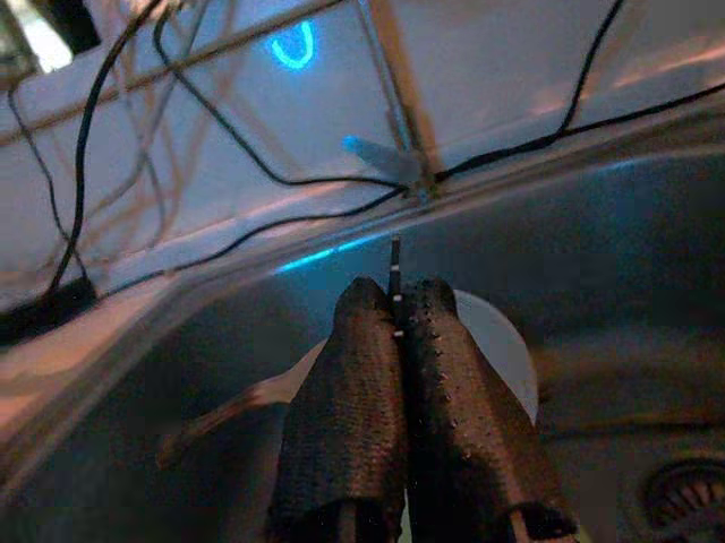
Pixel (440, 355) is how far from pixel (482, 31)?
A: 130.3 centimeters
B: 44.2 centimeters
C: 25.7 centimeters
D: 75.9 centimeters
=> B
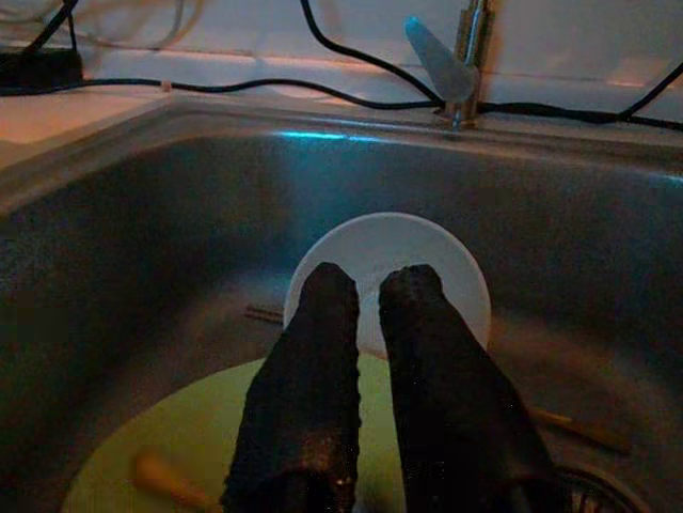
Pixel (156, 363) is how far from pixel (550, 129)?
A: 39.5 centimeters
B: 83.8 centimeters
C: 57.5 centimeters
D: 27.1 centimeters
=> A
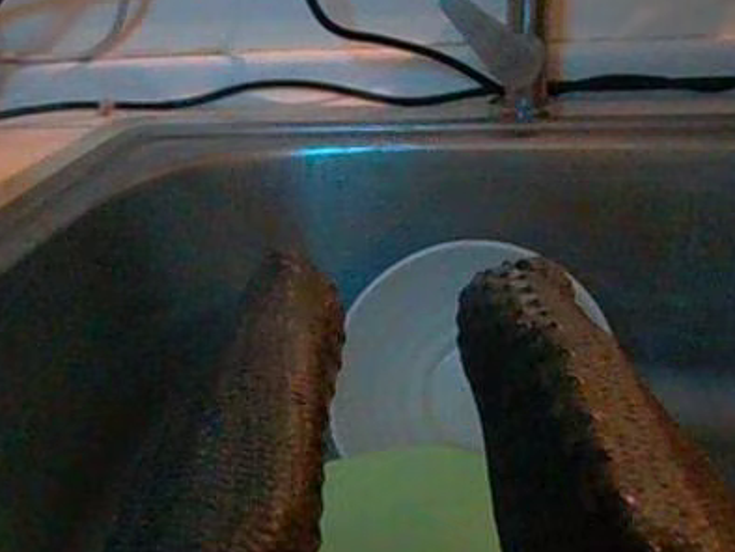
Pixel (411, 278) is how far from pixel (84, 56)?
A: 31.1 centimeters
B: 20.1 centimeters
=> A
